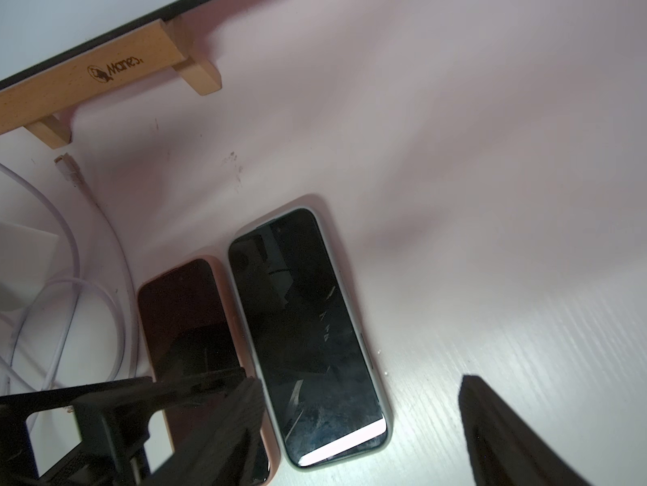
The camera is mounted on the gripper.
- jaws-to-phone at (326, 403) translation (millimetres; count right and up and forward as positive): -21, -78, 50
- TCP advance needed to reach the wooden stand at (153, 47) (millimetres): 125
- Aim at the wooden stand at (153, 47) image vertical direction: up
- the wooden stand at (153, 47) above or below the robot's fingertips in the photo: above
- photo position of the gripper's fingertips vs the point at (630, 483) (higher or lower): higher
